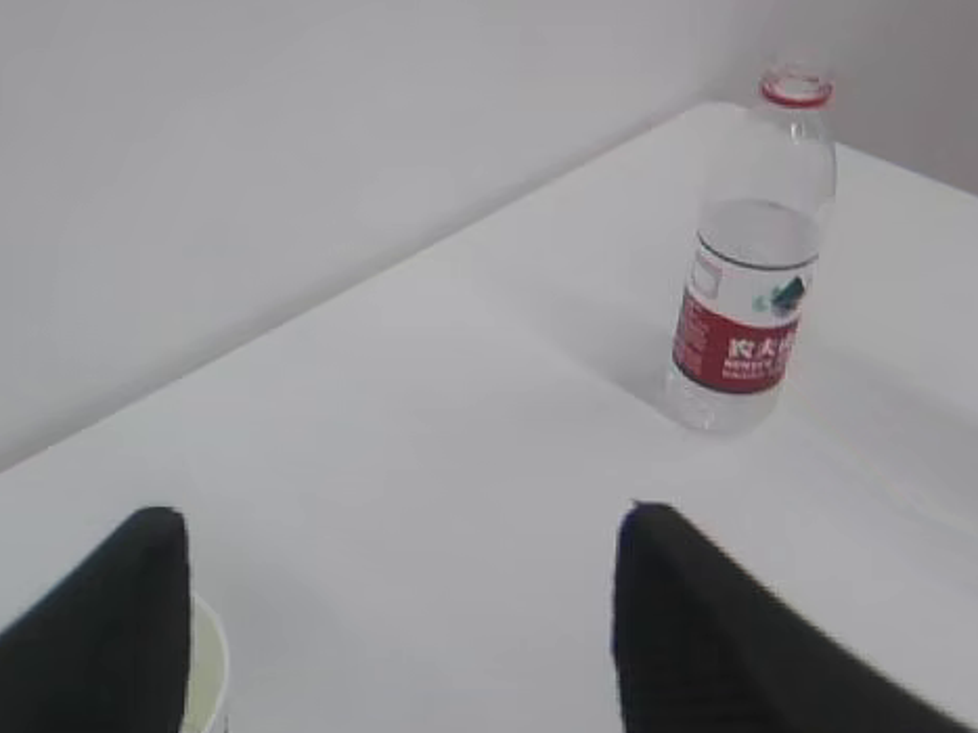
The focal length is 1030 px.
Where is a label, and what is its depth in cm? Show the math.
Position in the image: (740, 308)
Opposite edges: (684, 305), (794, 331)
Apparent span = √((794 − 684)² + (331 − 305)²) = 113 px
Physical span ≈ 6.0 cm
Depth = focal length × physical span ÷ apparent span = 1030 × 6.0 ÷ 113 = 54.7 cm
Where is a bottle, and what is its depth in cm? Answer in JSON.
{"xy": [771, 179], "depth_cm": 52.5}
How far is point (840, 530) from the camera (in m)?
0.553
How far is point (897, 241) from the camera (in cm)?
75.6
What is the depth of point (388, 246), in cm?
74.9
